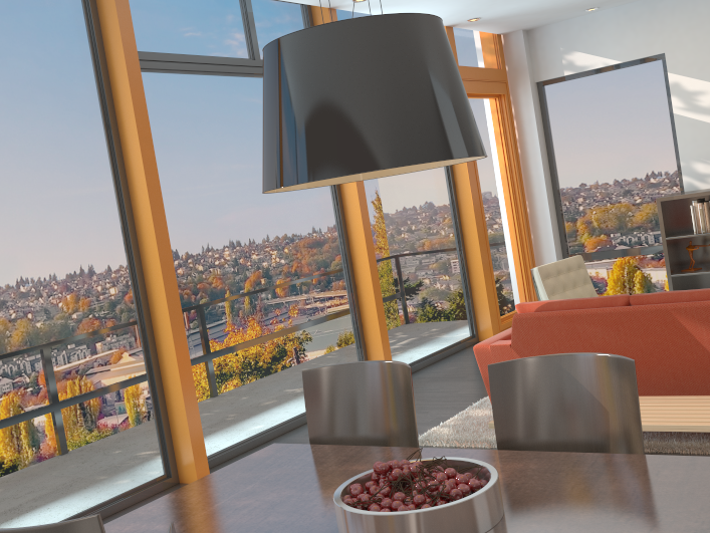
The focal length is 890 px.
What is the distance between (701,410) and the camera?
13.6ft

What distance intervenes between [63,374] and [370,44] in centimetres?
365

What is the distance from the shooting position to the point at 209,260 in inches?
238

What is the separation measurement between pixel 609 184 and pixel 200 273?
208 inches

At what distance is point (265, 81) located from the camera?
2.13m

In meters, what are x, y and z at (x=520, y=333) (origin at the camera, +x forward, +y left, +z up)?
(4.97, -0.92, -0.37)

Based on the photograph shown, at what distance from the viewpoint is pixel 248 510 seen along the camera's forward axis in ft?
8.51

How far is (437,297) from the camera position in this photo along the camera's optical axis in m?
8.46

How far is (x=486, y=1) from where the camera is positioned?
7.86 m

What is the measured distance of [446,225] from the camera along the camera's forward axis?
8734 millimetres

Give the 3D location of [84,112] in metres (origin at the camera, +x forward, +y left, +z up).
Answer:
(5.30, 1.62, 0.92)

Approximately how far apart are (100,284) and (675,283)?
5720mm

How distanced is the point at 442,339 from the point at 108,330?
12.8 ft

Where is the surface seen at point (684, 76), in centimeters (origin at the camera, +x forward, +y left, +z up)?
(889, -329, 190)

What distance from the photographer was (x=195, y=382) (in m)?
5.84

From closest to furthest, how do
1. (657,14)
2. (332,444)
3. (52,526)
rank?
1. (52,526)
2. (332,444)
3. (657,14)

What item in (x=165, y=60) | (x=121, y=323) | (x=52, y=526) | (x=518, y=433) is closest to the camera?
(x=52, y=526)

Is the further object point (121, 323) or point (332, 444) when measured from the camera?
point (121, 323)

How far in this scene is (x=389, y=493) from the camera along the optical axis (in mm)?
2280

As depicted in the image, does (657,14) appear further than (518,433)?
Yes

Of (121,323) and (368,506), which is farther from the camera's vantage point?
(121,323)

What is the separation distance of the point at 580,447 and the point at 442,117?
1.30 m

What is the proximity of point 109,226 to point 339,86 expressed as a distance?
371 centimetres
